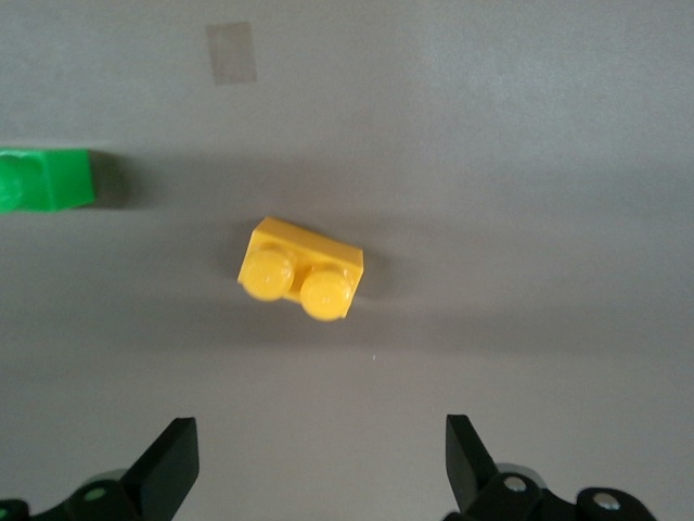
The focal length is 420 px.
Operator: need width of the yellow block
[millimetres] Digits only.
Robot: 59
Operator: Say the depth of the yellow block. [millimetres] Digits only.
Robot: 221
